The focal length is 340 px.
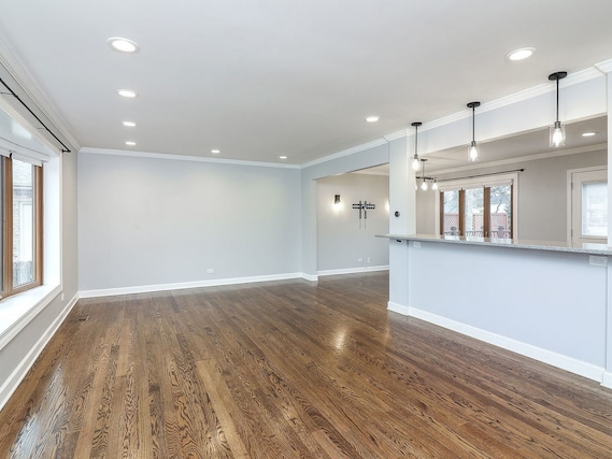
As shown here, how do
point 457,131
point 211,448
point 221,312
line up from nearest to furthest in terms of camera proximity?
point 211,448
point 457,131
point 221,312

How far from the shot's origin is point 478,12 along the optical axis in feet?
6.56

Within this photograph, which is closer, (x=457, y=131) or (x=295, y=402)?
(x=295, y=402)

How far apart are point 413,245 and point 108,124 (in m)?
4.26

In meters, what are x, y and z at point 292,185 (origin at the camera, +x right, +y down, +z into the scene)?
(-0.31, -0.97, 7.54)

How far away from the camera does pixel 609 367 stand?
268 cm

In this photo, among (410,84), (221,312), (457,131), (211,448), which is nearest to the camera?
(211,448)

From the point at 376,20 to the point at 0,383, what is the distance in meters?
3.59

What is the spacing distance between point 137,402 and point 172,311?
255 cm

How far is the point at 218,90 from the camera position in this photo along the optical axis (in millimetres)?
3196

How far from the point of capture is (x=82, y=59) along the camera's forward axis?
2563mm

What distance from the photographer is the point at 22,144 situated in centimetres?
368

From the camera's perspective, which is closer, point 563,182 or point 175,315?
point 175,315

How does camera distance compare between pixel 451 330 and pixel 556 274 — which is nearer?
pixel 556 274

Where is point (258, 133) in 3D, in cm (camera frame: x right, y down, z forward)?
(-66, -134, 480)

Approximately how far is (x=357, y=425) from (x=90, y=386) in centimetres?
212

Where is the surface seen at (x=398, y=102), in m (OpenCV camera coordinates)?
(0.97, -1.32, 3.56)

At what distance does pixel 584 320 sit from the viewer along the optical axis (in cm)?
288

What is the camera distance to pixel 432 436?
6.81 feet

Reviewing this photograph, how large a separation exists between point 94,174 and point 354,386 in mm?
5513

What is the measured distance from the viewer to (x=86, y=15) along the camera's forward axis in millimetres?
2008

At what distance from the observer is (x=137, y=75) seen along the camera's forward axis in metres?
2.86

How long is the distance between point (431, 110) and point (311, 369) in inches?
118
